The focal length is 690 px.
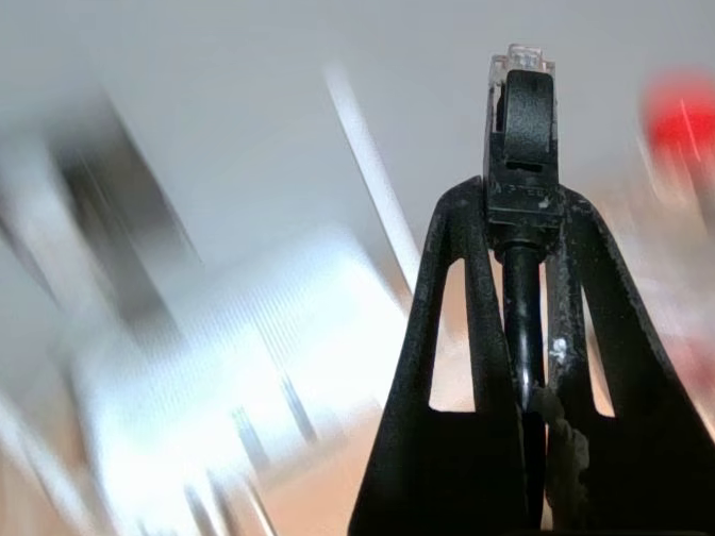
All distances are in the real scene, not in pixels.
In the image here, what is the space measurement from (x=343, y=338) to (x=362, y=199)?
0.10m

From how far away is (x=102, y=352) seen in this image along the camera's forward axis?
490mm

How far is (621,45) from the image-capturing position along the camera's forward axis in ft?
1.45

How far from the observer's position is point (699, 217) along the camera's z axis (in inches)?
10.75

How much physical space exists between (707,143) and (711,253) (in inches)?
2.01

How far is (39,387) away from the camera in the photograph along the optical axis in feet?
1.62

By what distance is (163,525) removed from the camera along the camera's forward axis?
1.473ft

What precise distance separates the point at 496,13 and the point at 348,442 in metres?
0.28

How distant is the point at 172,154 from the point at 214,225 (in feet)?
0.18

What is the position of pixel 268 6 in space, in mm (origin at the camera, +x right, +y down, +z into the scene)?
(-47, -142, 378)

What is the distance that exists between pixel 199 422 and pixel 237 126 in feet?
0.66

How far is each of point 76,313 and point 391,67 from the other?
251 millimetres

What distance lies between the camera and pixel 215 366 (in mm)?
514

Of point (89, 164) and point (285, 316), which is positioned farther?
point (285, 316)

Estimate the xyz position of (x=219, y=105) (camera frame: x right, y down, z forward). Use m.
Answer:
(-0.077, -0.093, 0.405)

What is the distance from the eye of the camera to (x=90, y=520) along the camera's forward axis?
0.49m

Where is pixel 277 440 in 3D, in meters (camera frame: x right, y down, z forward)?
(-0.049, 0.108, 0.451)

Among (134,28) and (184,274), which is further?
(184,274)

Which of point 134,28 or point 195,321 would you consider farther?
point 195,321

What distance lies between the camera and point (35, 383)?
0.49 m

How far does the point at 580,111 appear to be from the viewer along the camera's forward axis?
0.46 metres
